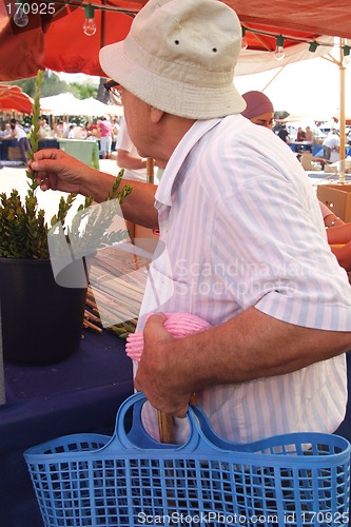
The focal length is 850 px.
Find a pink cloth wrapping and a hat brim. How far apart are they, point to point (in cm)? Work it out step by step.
Pink cloth wrapping: at (172, 327), depth ≈ 152.5 cm
Hat brim: at (169, 89), depth ≈ 153.3 cm
Gap in the image plane ≈ 42.8 cm
Depth gap = 153.3 - 152.5 = 0.8 cm
Total distance = √(gap in the image plane² + depth gap²) = √(42.8² + 0.8²) = 42.8 cm
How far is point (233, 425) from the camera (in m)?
1.569
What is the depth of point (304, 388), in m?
1.580
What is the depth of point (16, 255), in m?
1.764
